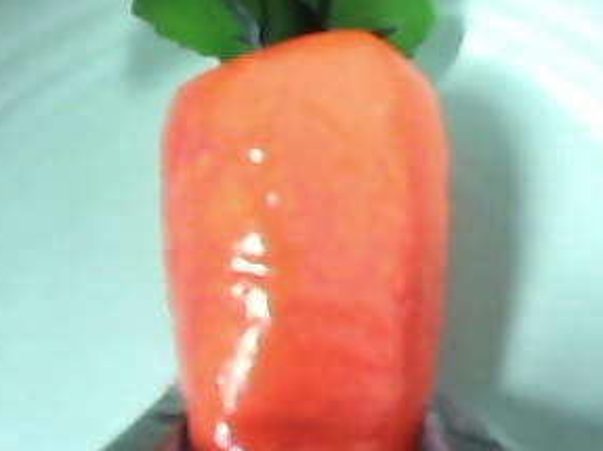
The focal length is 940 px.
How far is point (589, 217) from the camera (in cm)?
14.4
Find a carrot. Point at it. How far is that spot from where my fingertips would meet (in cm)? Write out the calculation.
Where the fingertips would meet: pixel (303, 412), depth ≈ 13.4 cm
Carrot: pixel (303, 149), depth ≈ 11.3 cm
Ahead = object depth - fingertip depth = 11.3 - 13.4 = -2.1 cm
Right of the fingertips ≈ 0.0 cm
Down from the fingertips ≈ -3.5 cm
Total distance = sqrt(ahead^2 + right^2 + down^2) = sqrt((-2.1)^2 + 0.0^2 + (-3.5)^2) = 4.1 cm
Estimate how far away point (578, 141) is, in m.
0.15
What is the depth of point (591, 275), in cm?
14.1
